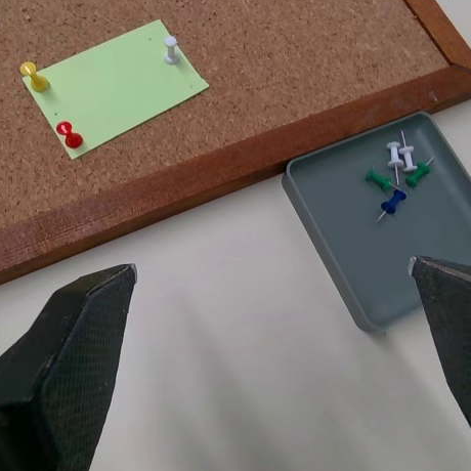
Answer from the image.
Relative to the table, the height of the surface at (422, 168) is 0 mm.
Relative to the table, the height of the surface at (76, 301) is 100 mm.
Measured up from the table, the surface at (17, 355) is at 107 mm.
